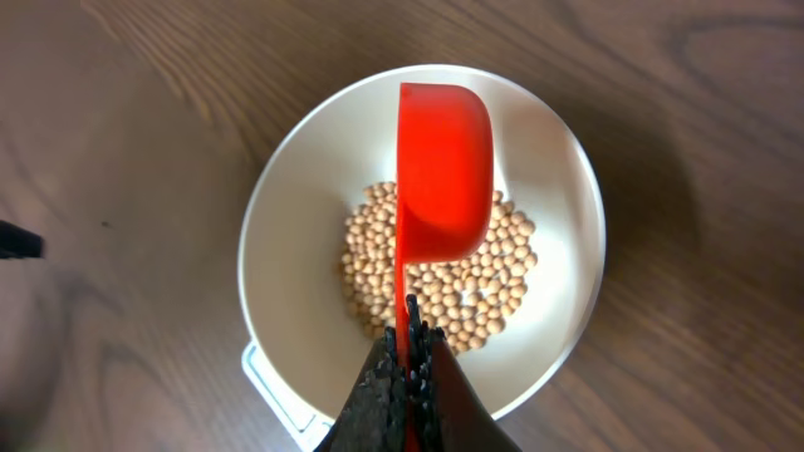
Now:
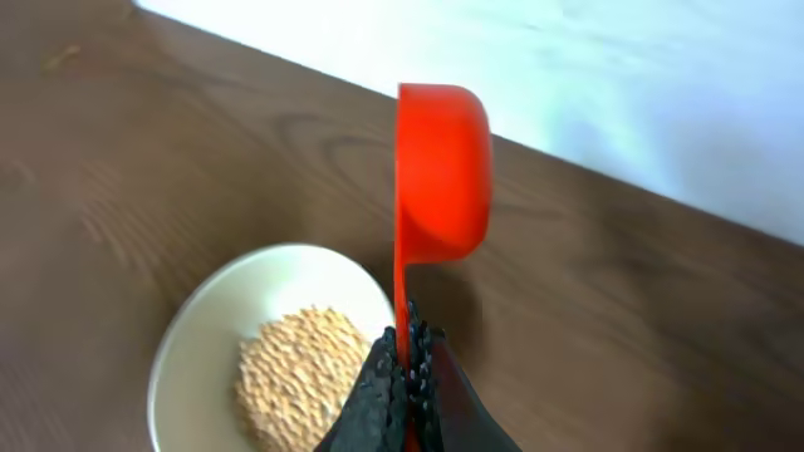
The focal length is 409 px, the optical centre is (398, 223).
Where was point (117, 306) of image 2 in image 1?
[205, 166]
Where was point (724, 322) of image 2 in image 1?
out of view
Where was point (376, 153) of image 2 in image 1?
out of view
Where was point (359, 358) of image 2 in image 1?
[506, 234]
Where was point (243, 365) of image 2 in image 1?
[349, 237]
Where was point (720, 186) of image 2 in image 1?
out of view
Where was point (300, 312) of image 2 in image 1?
hidden
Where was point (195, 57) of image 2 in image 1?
out of view
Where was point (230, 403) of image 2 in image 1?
[337, 282]
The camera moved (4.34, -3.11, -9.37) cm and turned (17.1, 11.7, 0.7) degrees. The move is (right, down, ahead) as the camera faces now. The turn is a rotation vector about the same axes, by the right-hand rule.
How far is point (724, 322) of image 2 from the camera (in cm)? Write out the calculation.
Match in image 1: out of view, so can't triangulate
Estimated depth ≈ 31.9 cm
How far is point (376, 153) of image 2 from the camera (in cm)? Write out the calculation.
Match in image 1: out of view, so can't triangulate
Estimated depth ≈ 47.6 cm
